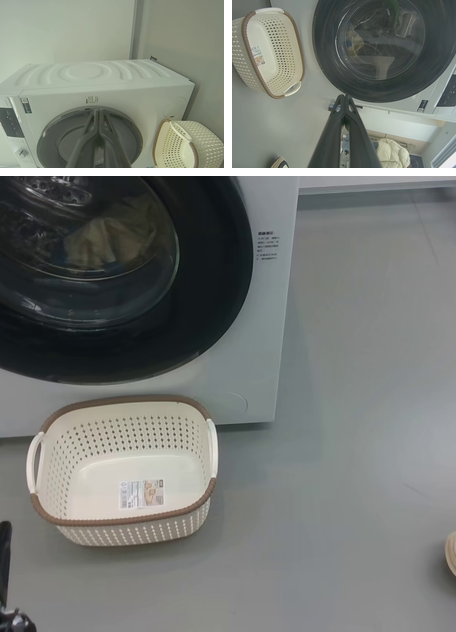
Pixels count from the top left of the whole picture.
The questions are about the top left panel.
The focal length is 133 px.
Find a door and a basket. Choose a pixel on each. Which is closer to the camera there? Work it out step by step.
Door: pixel (50, 145), depth: about 56.4 cm
Basket: pixel (208, 150), depth: about 41.2 cm
Depths: 41.2 < 56.4
Answer: basket
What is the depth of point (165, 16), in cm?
72.2
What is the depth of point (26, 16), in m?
0.869
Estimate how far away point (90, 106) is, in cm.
49.6
